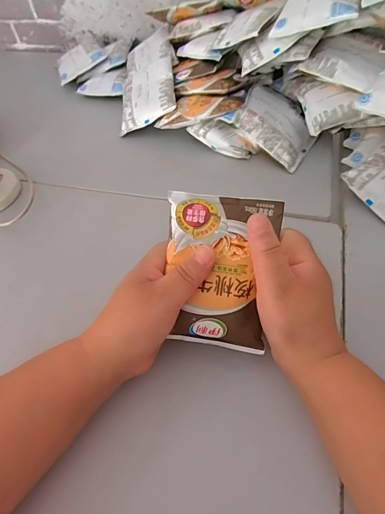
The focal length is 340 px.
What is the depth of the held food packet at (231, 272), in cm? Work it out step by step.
Endpoints: (226, 197), (226, 348)
Real span ≈ 12.9 cm
Span in the image = 348 − 197 = 151 px
Depth = focal length × real span ÷ span in the image = 340 × 12.9 ÷ 151 = 29.0 cm
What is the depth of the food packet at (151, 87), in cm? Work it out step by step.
Endpoints: (166, 25), (122, 136)
Real span ≈ 19.3 cm
Span in the image = √((166 − 122)² + (136 − 25)²) = 119 px
Depth = focal length × real span ÷ span in the image = 340 × 19.3 ÷ 119 = 55.1 cm
